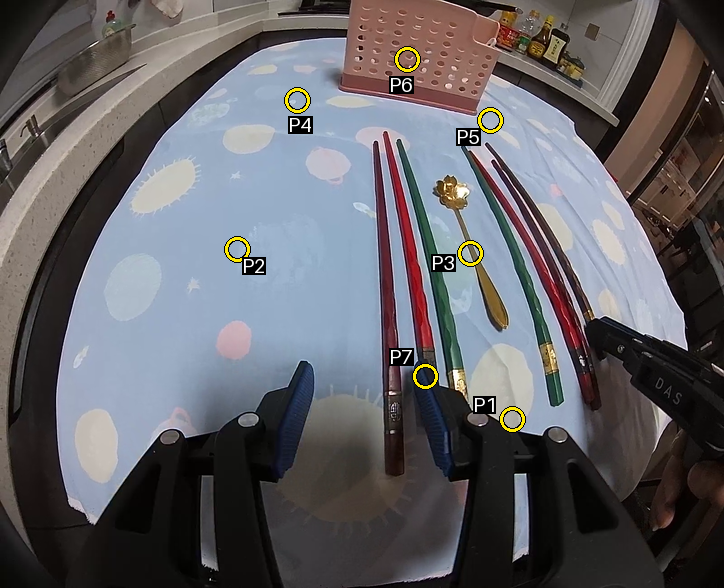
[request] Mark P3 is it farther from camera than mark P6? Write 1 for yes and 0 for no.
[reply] 0
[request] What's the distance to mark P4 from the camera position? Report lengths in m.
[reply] 0.246
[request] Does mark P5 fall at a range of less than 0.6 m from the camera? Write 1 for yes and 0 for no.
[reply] 1
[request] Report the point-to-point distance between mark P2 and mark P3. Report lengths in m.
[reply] 0.145
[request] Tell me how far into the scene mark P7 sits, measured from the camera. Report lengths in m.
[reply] 0.107
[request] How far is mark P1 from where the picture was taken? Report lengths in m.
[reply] 0.122
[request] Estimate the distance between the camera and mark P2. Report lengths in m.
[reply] 0.151
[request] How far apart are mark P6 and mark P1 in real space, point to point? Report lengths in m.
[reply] 0.351
